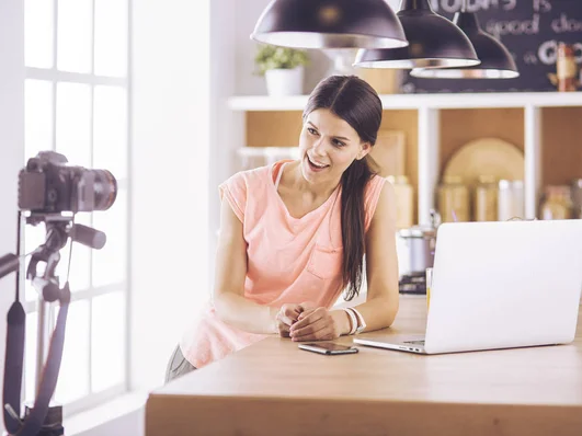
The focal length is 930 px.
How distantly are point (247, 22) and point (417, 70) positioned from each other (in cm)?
188

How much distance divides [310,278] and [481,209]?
242 centimetres

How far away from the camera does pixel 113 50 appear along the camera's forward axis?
4198 millimetres

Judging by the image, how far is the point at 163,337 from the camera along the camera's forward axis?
171 inches

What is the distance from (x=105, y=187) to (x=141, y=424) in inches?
97.3

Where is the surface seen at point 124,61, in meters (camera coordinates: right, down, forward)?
(-0.77, -0.72, 4.28)

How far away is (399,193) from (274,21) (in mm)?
2759

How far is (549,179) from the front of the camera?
474 cm

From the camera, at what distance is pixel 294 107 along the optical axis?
15.1 feet

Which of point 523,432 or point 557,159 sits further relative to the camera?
point 557,159

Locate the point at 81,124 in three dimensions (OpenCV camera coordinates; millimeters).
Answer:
(-874, -391, 3883)

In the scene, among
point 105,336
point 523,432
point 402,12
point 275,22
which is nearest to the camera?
point 523,432

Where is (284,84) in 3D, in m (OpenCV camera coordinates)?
(-0.03, -0.66, 4.61)

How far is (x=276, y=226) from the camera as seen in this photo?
2.41 metres

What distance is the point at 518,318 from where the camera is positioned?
1930 millimetres

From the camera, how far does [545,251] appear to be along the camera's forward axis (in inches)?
76.1

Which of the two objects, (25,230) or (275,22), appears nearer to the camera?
(275,22)

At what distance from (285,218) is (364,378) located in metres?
0.86

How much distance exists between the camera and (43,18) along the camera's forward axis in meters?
3.54

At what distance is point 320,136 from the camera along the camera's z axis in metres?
2.36

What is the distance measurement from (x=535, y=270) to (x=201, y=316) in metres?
0.91

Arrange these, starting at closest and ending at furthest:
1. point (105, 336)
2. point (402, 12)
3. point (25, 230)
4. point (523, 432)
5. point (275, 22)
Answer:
point (523, 432) → point (275, 22) → point (402, 12) → point (25, 230) → point (105, 336)

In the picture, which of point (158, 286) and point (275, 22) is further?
point (158, 286)
